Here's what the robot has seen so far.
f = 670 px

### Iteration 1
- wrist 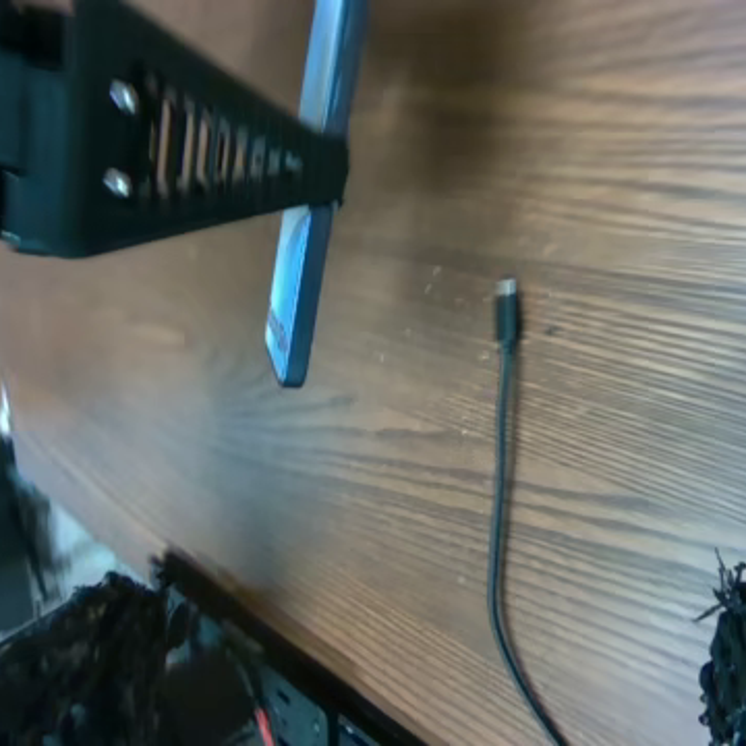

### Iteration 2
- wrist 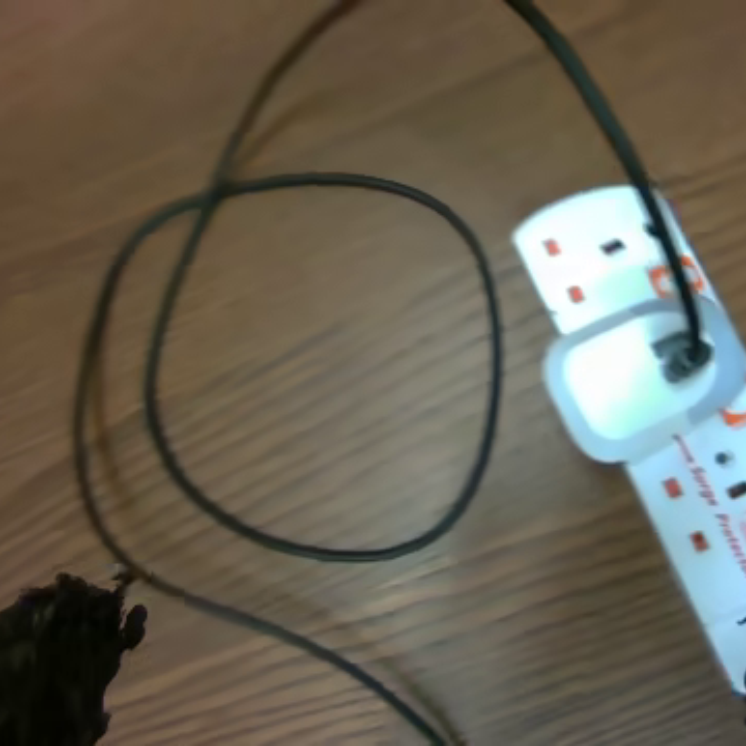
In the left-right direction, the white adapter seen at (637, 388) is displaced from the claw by 67 mm to the right.
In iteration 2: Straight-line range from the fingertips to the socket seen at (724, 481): 199 mm.
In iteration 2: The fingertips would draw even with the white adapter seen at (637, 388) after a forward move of 142 mm.
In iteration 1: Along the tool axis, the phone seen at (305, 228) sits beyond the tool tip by 145 mm.
